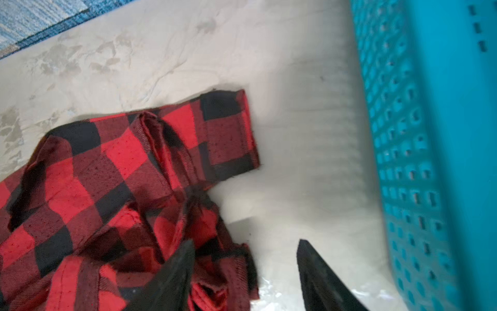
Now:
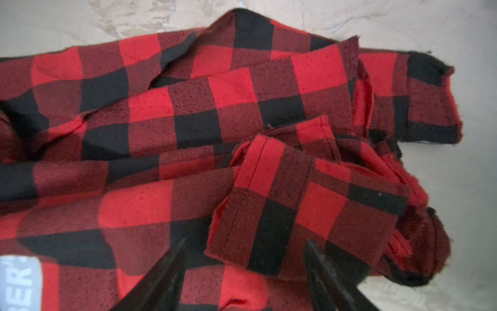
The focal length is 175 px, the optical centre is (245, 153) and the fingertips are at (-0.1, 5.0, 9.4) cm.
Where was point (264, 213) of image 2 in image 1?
out of view
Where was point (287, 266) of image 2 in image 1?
out of view
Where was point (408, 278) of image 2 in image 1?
out of view
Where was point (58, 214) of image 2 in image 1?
out of view
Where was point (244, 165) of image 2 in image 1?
[50, 298]
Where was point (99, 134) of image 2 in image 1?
out of view
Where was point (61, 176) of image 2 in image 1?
out of view
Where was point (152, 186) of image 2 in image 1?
out of view
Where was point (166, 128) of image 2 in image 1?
[28, 263]
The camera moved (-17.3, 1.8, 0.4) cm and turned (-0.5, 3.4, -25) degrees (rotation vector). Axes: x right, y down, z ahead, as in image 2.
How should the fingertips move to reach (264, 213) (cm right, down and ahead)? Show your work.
Same point in image 1: out of view, so can't triangulate
Depth by eye ≈ 10.8 cm
Right of the camera ≈ 1.1 cm
Down from the camera ≈ 3.5 cm
From the fingertips = (right, down, depth) − fingertips = (1.1, 3.5, 10.8) − (-0.1, 5.0, 9.4) = (1.2, -1.5, 1.4) cm
Would the fingertips close on that exact spot? no
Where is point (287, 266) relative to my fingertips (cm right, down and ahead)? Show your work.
Same point in image 1: out of view, so can't triangulate
Depth by eye ≈ 10.4 cm
Right of the camera ≈ 2.5 cm
Down from the camera ≈ 6.3 cm
From the fingertips = (right, down, depth) − fingertips = (2.5, 6.3, 10.4) − (-0.1, 5.0, 9.4) = (2.6, 1.3, 1.0) cm
Would the fingertips close on that exact spot? maybe
